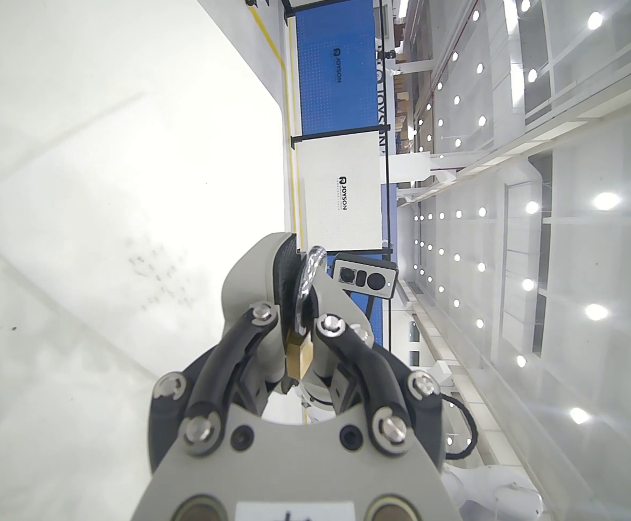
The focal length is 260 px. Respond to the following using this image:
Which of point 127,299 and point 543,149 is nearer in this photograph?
point 127,299

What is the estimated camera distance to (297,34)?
2.698 meters

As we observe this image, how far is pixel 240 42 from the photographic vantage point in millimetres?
1717

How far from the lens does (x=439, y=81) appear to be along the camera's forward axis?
7.509 meters

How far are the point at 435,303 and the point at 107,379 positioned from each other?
29.723 feet

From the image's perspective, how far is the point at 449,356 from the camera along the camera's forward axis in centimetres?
696.4

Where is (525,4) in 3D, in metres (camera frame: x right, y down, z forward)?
(4.506, -5.441, 4.924)

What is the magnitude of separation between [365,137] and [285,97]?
97.2 cm

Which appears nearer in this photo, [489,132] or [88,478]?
[88,478]

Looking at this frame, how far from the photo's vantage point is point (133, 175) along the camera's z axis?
0.750 feet

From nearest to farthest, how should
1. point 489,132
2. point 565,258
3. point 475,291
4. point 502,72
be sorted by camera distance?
1. point 565,258
2. point 502,72
3. point 489,132
4. point 475,291

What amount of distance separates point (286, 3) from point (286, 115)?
111.6 cm

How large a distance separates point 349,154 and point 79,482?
308.1 cm

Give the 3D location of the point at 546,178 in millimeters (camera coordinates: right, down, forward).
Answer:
(5085, -1809, 5583)

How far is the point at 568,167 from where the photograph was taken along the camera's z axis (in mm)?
5018

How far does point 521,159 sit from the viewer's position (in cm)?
593.6

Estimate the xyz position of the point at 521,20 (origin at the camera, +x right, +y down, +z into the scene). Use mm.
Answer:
(4534, -5241, 5165)

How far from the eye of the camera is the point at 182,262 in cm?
30.0

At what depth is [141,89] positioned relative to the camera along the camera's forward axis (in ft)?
0.758

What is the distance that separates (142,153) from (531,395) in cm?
839.1

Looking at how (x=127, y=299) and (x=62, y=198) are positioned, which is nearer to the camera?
(x=62, y=198)

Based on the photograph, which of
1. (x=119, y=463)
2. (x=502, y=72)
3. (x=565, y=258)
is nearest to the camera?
(x=119, y=463)

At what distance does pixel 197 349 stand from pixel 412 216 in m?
8.994
